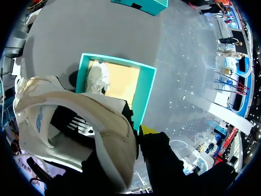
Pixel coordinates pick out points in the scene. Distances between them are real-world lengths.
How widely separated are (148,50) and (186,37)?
1.493ft

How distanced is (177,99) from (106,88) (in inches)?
22.00

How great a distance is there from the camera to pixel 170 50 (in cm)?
50.0

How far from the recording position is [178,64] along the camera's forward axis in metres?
0.552

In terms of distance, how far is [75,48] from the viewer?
328 millimetres

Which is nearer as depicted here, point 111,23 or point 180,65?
point 111,23

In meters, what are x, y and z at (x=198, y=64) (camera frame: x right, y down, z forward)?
(0.684, -0.300, 0.644)

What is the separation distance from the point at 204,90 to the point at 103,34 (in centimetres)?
117.7

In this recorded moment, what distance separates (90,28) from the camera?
1.036ft

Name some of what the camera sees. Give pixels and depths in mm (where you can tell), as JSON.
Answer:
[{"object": "shoe", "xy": [82, 122]}, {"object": "shoebox", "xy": [147, 91], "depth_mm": 374}]

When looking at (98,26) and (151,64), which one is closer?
(98,26)

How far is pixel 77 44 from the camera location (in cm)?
32.3

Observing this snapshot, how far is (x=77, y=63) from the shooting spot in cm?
35.6

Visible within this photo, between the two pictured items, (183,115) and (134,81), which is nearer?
(134,81)

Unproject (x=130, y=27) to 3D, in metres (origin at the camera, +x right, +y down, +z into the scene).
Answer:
(-0.004, -0.373, 0.380)

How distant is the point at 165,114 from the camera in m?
0.639

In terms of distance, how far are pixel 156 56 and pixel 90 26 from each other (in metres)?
0.428

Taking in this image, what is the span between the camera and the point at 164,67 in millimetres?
521
